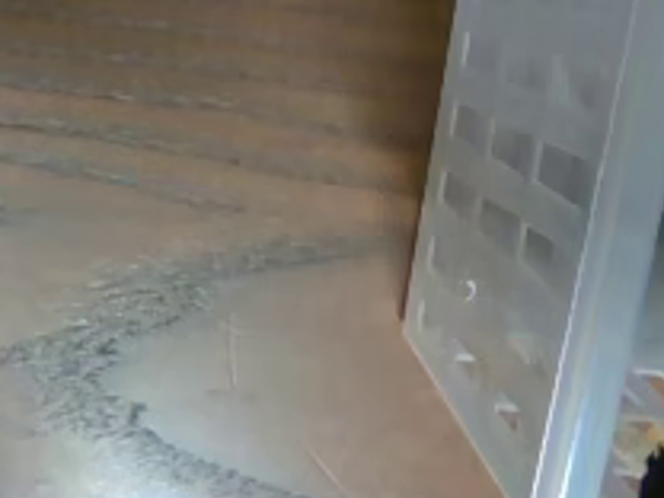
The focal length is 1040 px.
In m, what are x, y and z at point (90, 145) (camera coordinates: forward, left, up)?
(0.200, 0.048, 0.020)

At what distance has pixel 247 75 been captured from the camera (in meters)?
0.204

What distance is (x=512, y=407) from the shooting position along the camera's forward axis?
6.36 inches

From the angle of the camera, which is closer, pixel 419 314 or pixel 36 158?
pixel 36 158

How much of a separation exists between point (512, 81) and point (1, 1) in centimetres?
9.4

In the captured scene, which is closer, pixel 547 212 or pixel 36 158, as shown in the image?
pixel 547 212

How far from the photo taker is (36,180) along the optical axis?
199mm

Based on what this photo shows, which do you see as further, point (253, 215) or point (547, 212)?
point (253, 215)

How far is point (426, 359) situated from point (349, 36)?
66 mm

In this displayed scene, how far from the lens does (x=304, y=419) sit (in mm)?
230

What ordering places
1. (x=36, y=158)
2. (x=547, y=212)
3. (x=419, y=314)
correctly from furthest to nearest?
(x=419, y=314) → (x=36, y=158) → (x=547, y=212)

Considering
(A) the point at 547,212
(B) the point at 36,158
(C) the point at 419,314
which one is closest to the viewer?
(A) the point at 547,212

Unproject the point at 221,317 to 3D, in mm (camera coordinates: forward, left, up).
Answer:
(218, 24, -14)

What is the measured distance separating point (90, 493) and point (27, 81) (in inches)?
3.52

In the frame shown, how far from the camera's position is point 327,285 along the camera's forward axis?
22.2cm

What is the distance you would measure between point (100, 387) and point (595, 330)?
0.367ft

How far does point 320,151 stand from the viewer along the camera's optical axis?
21.3cm

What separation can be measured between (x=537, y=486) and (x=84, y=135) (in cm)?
10.5

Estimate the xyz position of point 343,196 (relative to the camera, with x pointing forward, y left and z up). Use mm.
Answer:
(217, -1, 11)

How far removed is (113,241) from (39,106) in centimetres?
3.1

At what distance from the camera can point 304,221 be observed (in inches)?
8.52

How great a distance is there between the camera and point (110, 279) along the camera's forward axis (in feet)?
0.685

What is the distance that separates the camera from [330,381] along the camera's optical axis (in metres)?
0.229
